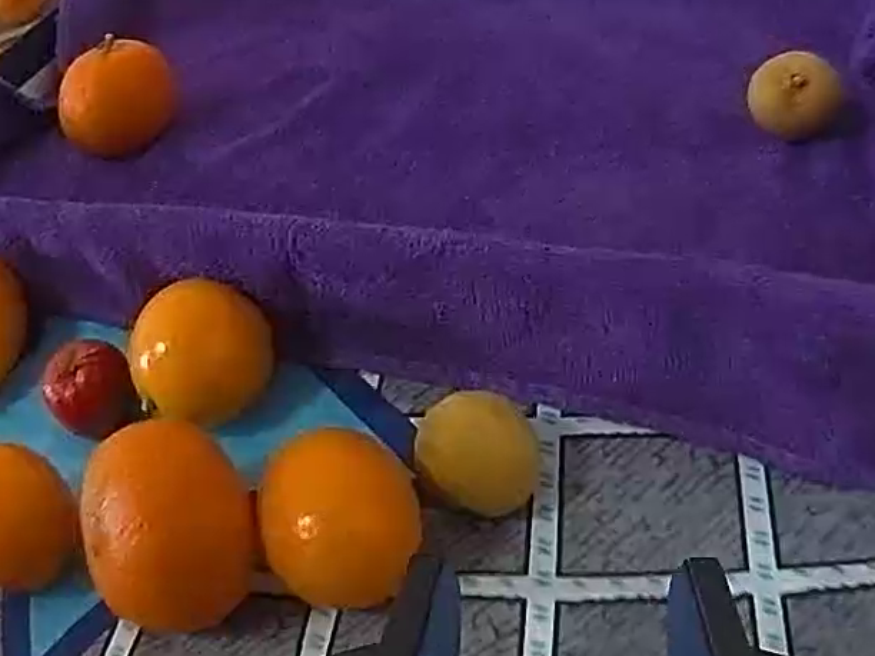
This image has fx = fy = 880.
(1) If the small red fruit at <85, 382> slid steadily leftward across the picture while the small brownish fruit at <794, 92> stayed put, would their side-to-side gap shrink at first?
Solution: no
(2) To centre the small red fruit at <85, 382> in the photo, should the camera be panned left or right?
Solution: left
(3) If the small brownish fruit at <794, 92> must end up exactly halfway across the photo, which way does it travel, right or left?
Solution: left
